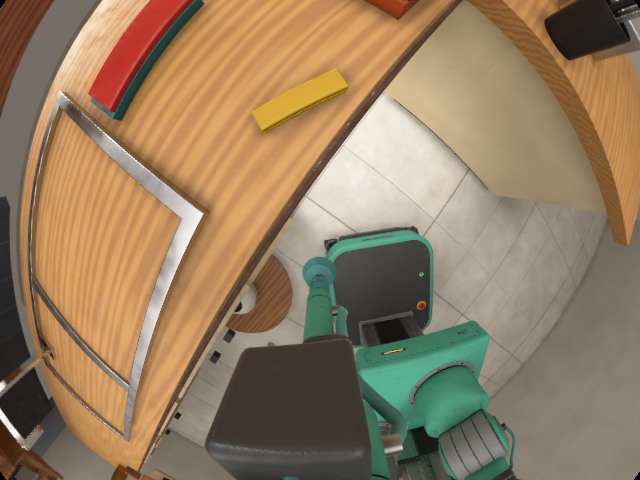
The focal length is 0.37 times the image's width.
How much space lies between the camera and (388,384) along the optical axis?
41.9cm

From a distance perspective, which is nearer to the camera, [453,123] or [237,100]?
[237,100]

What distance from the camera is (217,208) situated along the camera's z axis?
0.274m

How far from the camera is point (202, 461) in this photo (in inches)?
64.06

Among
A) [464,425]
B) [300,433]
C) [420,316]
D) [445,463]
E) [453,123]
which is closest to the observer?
[300,433]

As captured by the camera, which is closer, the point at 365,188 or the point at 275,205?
the point at 275,205

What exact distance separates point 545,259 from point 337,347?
216.4 cm

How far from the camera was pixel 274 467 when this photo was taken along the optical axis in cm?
2.8

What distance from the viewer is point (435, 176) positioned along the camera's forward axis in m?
1.159

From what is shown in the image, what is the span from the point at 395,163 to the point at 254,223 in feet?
3.463

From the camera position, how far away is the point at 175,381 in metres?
0.349

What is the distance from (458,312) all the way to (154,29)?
1825 millimetres

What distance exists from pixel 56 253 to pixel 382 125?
4.466 ft

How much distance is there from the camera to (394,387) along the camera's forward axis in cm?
42.2

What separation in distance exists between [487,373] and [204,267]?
2.371 meters

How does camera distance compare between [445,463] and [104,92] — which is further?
[445,463]

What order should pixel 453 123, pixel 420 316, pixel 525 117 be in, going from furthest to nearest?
pixel 420 316, pixel 453 123, pixel 525 117

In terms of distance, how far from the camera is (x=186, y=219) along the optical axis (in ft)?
0.850

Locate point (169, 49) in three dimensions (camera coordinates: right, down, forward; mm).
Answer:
(-219, -277, 218)

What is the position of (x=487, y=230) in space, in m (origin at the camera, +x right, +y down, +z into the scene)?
(1.042, -0.059, 1.228)

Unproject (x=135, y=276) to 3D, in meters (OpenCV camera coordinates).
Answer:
(-0.294, 0.058, 0.297)

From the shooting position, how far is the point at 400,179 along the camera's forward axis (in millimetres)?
1166

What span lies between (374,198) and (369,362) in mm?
908
